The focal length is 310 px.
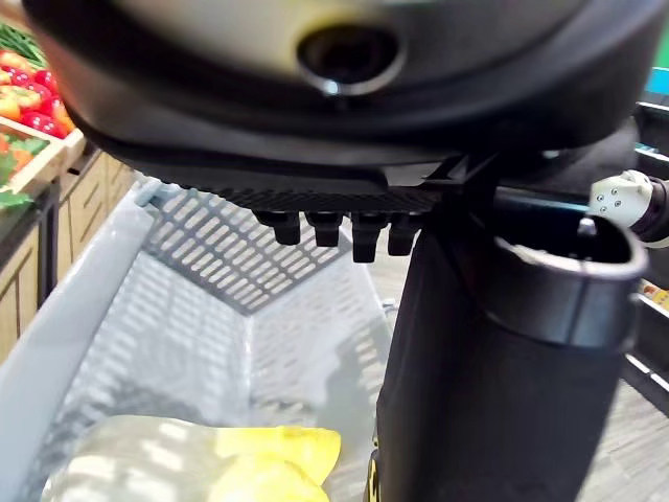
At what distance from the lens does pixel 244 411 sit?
33.3cm

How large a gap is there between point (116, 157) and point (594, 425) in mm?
94

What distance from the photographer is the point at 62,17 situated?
0.120 feet

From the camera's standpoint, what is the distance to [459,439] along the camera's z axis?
2.20 inches

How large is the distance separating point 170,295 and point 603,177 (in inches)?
14.54

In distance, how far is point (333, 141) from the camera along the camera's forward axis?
0.160ft

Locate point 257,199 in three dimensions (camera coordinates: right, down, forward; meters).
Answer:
(-0.023, -0.017, 0.077)

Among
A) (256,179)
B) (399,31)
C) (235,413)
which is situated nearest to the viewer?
(399,31)

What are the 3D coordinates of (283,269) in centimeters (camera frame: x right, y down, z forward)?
(-8.1, 0.2, 38.8)

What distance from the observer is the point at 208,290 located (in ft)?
1.245

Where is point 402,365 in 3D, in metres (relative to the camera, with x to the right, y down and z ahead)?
(0.012, 0.022, 0.070)

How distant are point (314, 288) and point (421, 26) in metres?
0.362

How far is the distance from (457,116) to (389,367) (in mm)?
61

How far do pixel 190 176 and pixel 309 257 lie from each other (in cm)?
32.8

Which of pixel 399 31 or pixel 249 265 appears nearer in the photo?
pixel 399 31

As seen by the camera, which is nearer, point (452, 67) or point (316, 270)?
point (452, 67)

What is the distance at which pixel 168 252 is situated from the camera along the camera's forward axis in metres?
0.343

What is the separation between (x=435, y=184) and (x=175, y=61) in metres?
0.046

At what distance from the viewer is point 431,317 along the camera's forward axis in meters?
0.060

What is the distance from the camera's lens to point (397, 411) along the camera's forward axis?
0.070m

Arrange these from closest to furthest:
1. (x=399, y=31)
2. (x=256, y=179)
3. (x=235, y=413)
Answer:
1. (x=399, y=31)
2. (x=256, y=179)
3. (x=235, y=413)

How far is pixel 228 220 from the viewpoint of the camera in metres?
0.333
